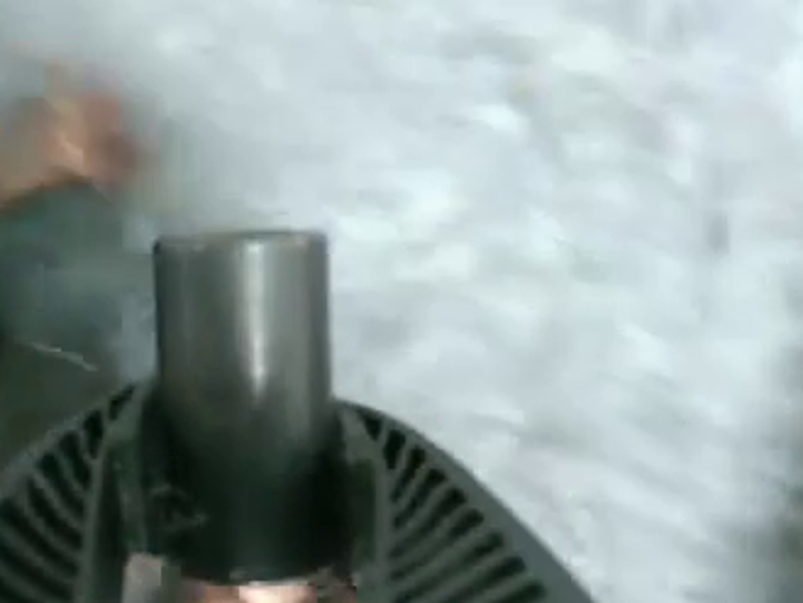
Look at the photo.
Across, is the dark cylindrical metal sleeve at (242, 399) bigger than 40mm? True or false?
False.
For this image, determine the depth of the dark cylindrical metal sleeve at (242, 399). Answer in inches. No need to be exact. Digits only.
5
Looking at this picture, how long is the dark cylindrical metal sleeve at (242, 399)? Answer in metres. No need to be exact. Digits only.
0.04
